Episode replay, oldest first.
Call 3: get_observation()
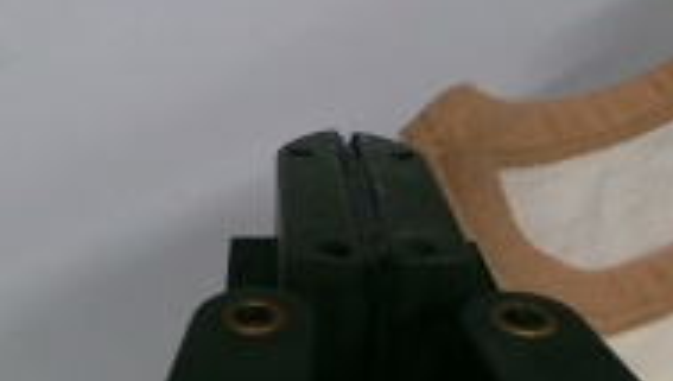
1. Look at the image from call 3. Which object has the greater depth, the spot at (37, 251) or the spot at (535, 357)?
The spot at (37, 251).
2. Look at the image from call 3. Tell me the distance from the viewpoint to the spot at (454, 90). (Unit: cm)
~20.9 cm.
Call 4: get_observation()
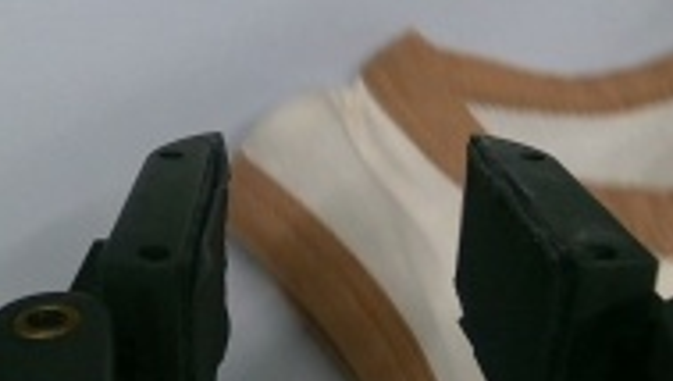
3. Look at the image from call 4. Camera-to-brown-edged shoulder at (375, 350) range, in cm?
~12.2 cm.
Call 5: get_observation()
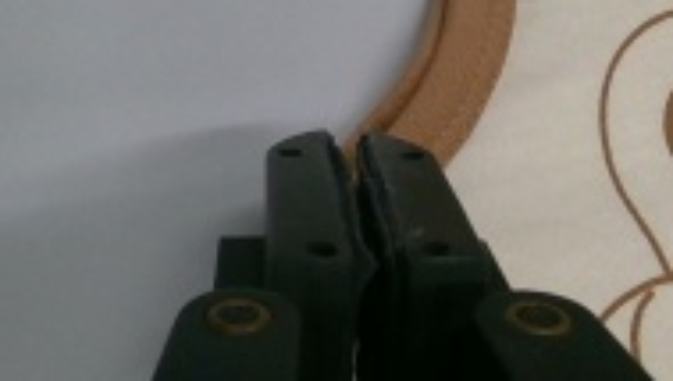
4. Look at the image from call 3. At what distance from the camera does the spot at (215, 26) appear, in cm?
~22.1 cm.
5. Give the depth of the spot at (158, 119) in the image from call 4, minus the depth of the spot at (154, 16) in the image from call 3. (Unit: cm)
-7.4 cm.
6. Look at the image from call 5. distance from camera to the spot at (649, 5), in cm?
~15.1 cm.
